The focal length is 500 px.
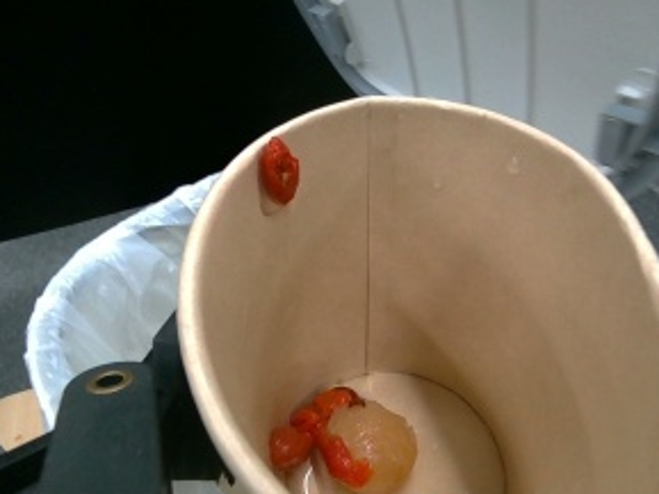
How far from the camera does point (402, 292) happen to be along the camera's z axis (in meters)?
0.159

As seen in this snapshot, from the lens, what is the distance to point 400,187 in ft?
0.420

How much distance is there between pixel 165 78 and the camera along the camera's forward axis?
113.5cm

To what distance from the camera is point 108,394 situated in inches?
2.61

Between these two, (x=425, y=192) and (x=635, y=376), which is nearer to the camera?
(x=635, y=376)

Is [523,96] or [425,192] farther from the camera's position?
[523,96]

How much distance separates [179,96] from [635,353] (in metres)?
1.221

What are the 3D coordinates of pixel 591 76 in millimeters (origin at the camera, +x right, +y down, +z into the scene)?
(89, -58, 165)

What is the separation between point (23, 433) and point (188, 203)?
0.320 metres

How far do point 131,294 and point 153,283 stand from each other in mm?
14

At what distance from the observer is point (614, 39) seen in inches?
5.90

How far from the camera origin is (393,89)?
10.28 inches

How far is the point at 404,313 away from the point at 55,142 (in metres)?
1.269

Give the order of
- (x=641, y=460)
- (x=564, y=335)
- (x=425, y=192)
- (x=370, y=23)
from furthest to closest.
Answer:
(x=370, y=23) → (x=425, y=192) → (x=564, y=335) → (x=641, y=460)

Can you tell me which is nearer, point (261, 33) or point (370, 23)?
point (370, 23)

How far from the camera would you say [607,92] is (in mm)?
162

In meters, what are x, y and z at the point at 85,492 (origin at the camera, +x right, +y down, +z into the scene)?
(-0.025, 0.026, 0.052)

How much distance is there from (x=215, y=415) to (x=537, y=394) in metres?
0.085

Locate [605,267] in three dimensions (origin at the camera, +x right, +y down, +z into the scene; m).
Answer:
(0.047, 0.004, 0.082)

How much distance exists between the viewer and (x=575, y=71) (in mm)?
168

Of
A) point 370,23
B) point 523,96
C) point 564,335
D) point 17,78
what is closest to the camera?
point 564,335

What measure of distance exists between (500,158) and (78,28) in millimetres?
1169

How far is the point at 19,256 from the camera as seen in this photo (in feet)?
4.967
